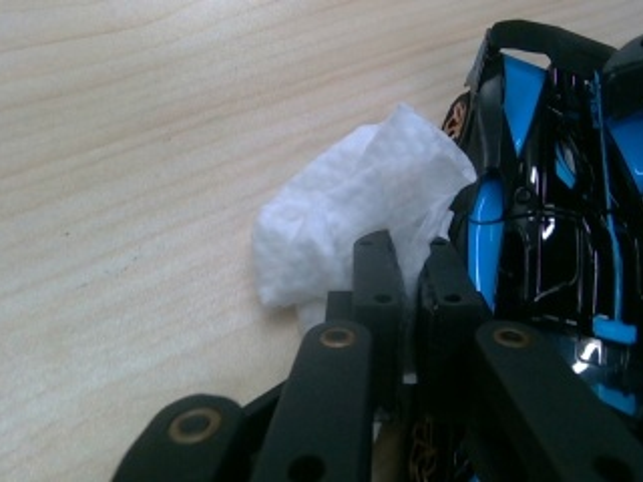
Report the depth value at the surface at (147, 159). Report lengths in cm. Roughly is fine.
Roughly 13 cm.

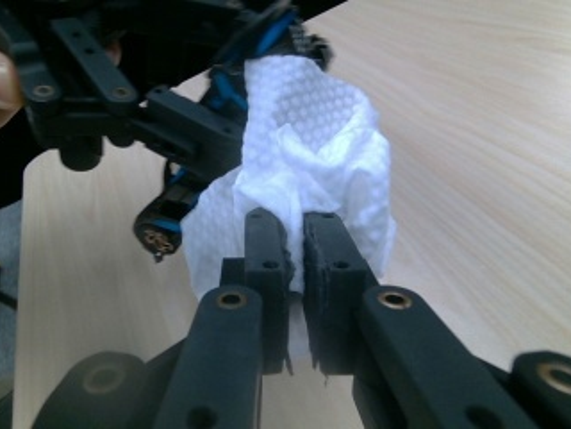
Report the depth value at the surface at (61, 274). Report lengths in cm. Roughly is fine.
Roughly 30 cm.

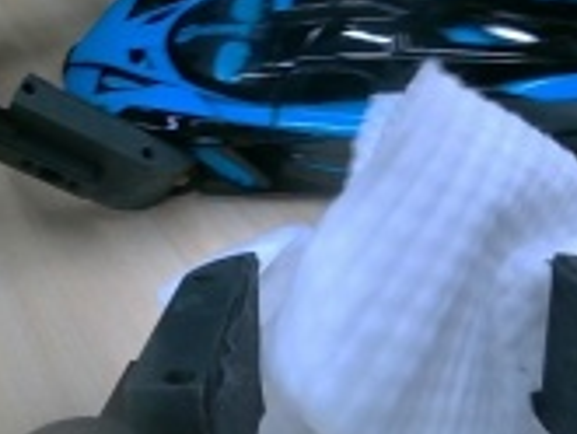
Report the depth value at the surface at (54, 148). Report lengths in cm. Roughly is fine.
Roughly 17 cm.

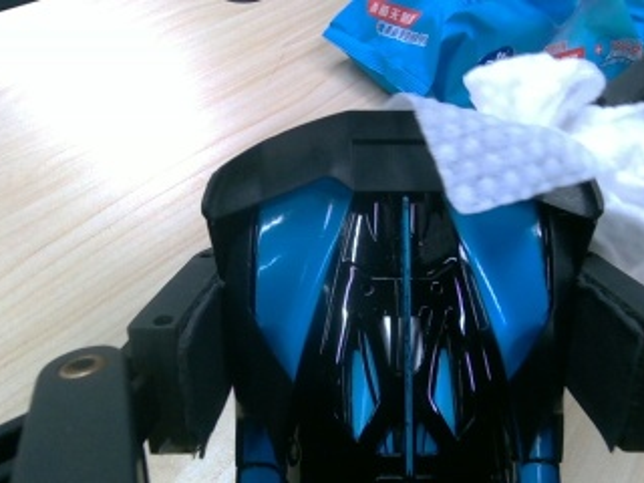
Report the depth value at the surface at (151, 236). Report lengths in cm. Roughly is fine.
Roughly 23 cm.

